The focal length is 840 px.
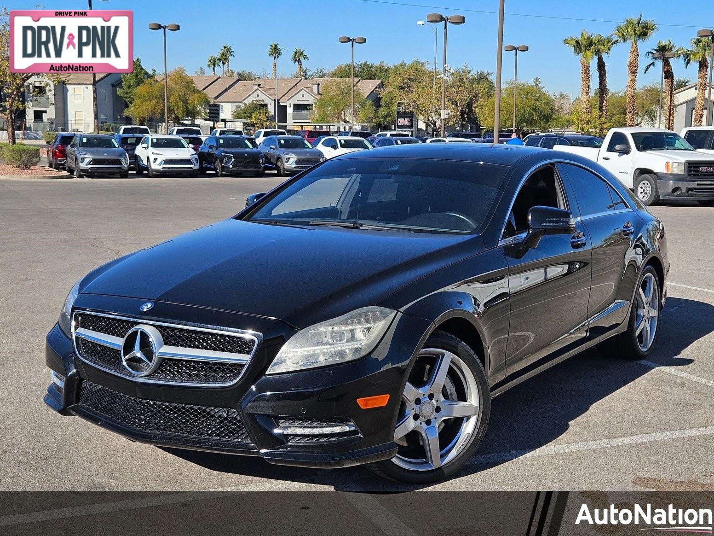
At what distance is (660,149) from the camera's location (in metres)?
20.8

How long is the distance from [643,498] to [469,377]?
3.22 ft

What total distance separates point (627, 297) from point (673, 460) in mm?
1883

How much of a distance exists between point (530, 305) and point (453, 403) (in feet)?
3.11

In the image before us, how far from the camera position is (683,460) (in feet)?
14.5

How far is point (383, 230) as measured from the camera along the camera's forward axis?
4.91m

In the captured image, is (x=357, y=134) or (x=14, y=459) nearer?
(x=14, y=459)

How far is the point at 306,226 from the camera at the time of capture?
5.11 meters

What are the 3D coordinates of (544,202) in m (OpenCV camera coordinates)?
(1.22, -0.42, 5.44)

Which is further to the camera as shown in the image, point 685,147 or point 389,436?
point 685,147

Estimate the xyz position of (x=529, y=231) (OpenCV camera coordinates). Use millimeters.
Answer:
(993, -210, 4835)

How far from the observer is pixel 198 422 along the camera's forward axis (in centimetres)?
370

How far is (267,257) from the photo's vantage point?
4.39 meters

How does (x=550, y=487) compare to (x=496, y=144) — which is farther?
(x=496, y=144)

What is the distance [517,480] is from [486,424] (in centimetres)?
31

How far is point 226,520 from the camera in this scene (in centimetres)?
365

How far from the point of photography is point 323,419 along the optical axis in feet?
11.8

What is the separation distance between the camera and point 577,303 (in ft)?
17.6

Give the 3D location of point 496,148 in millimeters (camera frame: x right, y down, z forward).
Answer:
(942, -805, 5695)

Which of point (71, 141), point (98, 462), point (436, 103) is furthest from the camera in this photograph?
point (436, 103)

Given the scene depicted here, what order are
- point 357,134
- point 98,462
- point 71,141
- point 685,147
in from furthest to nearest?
point 357,134, point 71,141, point 685,147, point 98,462

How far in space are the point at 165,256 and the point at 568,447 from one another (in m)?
2.44

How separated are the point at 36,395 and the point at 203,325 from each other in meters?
2.29
